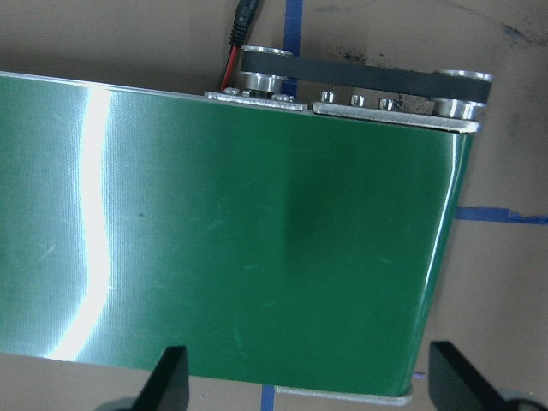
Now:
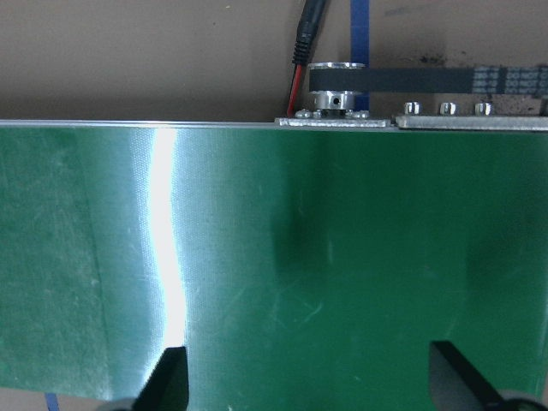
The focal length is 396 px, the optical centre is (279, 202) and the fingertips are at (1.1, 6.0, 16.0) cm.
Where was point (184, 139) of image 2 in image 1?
[117, 101]
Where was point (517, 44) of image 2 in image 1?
[427, 53]
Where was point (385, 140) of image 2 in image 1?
[300, 122]
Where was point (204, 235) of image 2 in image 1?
[133, 193]
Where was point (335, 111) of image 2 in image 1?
[262, 93]
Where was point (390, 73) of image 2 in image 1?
[315, 63]
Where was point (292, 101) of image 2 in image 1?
[226, 80]
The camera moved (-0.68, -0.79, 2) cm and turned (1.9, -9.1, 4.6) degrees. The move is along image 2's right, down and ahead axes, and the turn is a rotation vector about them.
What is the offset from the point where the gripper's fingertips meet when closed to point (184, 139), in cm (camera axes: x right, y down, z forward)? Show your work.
In image 1: (117, 101)
Lens distortion: small
Corrected for the turn = (117, 101) rotated by (-1.9, 9.1, -4.6) degrees = (181, 130)
Disparity in y = 130 − 139 = -9 px, too small to triangulate
Depth by eye ≈ 17.9 cm
Right of the camera = (x − centre x) × depth ÷ focal length = (184 − 279) × 17.9 ÷ 396 = -4.3 cm
Down from the camera = (y − centre y) × depth ÷ focal length = (139 − 202) × 17.9 ÷ 396 = -2.8 cm
Offset = (right, down, depth) − fingertips = (-4.3, -2.8, 17.9) − (1.1, 6.0, 16.0) = (-5.4, -8.8, 1.9) cm
Between the fingers? no
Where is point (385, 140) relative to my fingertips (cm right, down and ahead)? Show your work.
In image 1: (300, 122)
Lens distortion: small
Corrected for the turn = (300, 122) rotated by (-1.9, 9.1, -4.6) degrees = (358, 130)
Disparity in x = 358 − 385 = -27 px
Pixels from centre = 358 − 279 = 79 px
Depth = (focal length × move right − pixels from centre × move ahead) ÷ disparity = (396 × (-0.68) − 79 × 2) ÷ (-27) = (-269.28 − 158) ÷ (-27) = -427.28 ÷ (-27) = 15.8 cm
Right of the camera = (x − centre x) × depth ÷ focal length = (385 − 279) × 15.8 ÷ 396 = 4.2 cm
Down from the camera = (y − centre y) × depth ÷ focal length = (140 − 202) × 15.8 ÷ 396 = -2.5 cm
Offset = (right, down, depth) − fingertips = (4.2, -2.5, 15.8) − (1.1, 6.0, 16.0) = (3.1, -8.5, -0.2) cm
Between the fingers? no
